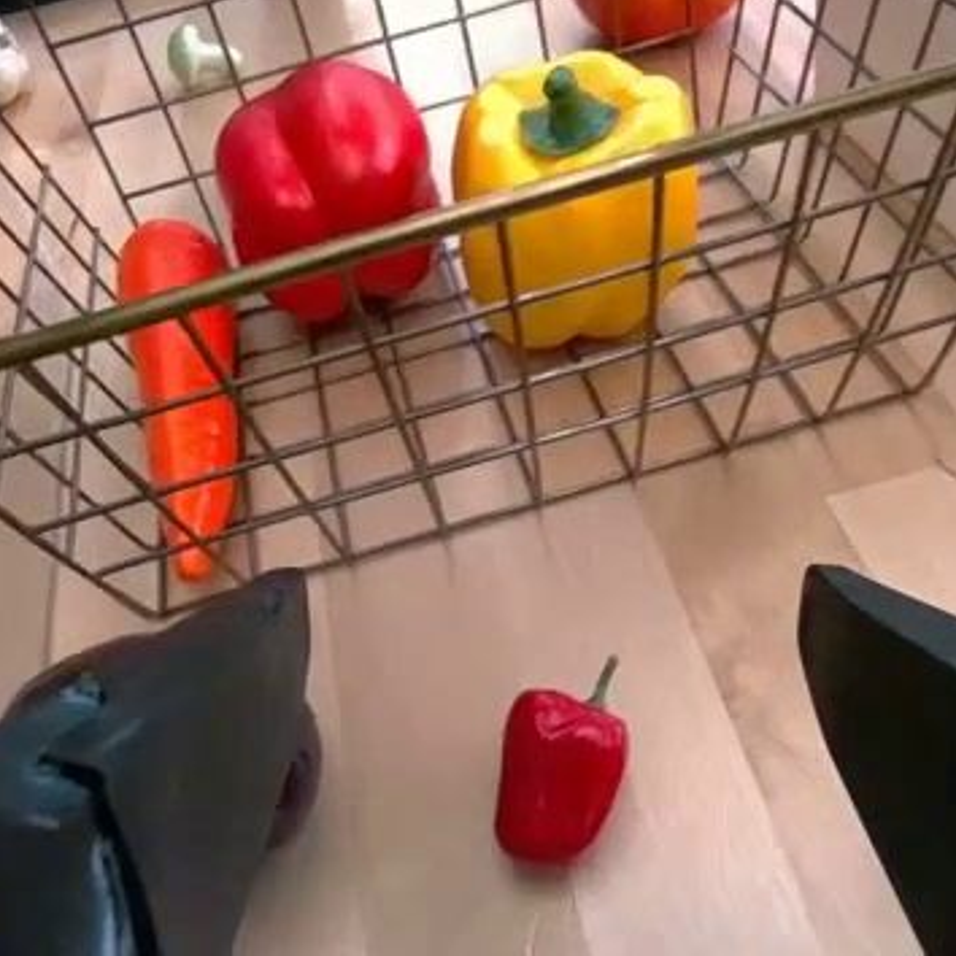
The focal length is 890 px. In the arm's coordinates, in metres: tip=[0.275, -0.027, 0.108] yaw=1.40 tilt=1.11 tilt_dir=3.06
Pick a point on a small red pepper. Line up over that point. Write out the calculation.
Small red pepper: pixel (557, 768)
Going straight down, the gripper lands at: (613, 900)
Offset right in the picture: about -0.008 m
Offset up in the picture: about 0.018 m
Picture right, in the arm's axes = (cos(yaw), sin(yaw)) = (cos(1.40), sin(1.40)) = (0.170, 0.985)
Picture up, in the arm's axes = (-sin(yaw), cos(yaw)) = (-0.985, 0.170)
Move = offset right * picture right + offset up * picture up = -0.008 * (0.170, 0.985) + 0.018 * (-0.985, 0.170) = (-0.019, -0.005) m
Target = tip + move = (0.275, -0.027) + (-0.019, -0.005) = (0.256, -0.032) m
Length of the move = sqrt((-0.019)^2 + (-0.005)^2) = 0.01965 m
Lined up before the move (within 0.02 m)? 0.01965 < 0.02, so yes
